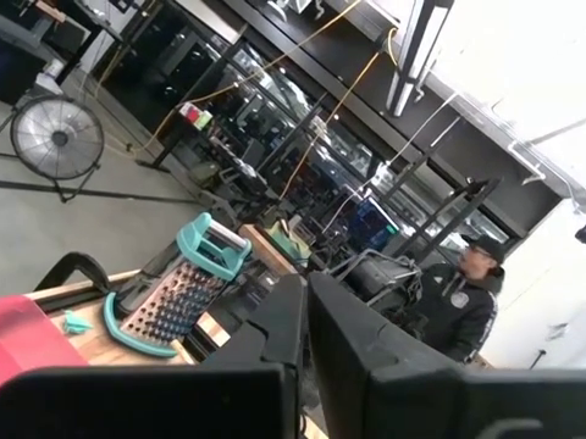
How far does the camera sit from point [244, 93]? It's about 492.8 cm away.
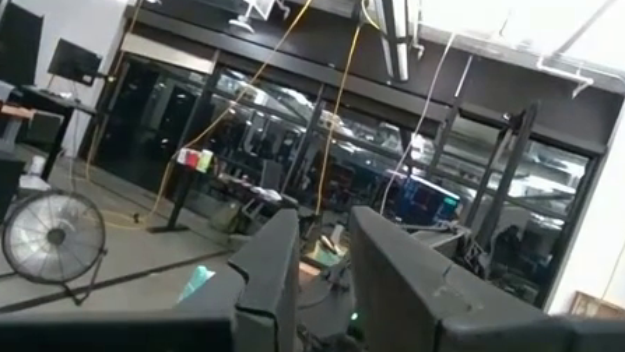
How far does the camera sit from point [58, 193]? It's about 259.6 cm away.
